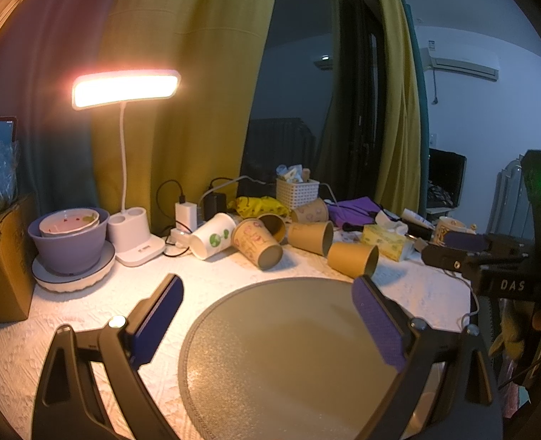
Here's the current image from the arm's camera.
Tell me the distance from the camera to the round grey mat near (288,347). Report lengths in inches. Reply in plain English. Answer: The depth is 8.7 inches.
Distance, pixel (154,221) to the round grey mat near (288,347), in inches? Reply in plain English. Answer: ~14.8 inches
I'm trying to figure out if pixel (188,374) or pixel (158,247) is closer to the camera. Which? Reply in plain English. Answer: Pixel (188,374) is closest.
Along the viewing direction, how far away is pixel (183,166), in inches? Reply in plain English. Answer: Depth: 16.9 inches.
